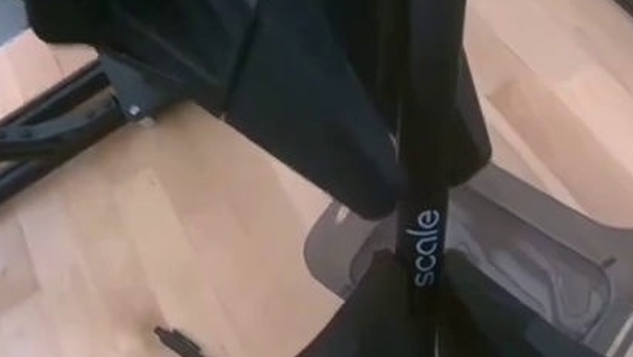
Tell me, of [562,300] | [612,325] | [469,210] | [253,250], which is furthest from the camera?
[253,250]

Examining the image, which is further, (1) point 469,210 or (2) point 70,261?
(2) point 70,261

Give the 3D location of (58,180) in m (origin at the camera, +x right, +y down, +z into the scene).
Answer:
(-0.251, 0.003, 0.520)

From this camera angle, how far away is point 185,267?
1.464 ft

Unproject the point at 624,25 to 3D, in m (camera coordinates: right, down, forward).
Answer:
(0.269, -0.134, 0.418)

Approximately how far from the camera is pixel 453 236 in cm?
39.2

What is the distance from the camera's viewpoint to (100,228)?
485 mm

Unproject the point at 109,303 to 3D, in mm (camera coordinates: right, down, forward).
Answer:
(-178, 109, 453)

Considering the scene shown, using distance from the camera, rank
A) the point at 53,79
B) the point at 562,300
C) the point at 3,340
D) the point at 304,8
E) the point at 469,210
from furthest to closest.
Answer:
the point at 53,79 > the point at 3,340 > the point at 469,210 > the point at 562,300 > the point at 304,8

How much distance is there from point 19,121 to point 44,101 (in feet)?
0.100

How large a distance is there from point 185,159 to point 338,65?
425 millimetres

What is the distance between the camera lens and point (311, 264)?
0.331 meters

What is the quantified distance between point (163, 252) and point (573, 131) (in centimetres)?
36.5

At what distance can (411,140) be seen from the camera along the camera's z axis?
0.084 meters

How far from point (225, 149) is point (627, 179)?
345mm

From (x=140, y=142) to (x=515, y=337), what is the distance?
0.490 metres

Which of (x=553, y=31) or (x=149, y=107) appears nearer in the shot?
(x=553, y=31)

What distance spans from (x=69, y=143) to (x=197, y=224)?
0.158 meters

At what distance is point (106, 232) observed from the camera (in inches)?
18.98

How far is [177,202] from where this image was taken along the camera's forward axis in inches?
18.64

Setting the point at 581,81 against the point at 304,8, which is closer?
the point at 304,8

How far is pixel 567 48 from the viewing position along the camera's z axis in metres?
0.426

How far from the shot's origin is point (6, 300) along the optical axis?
19.04 inches
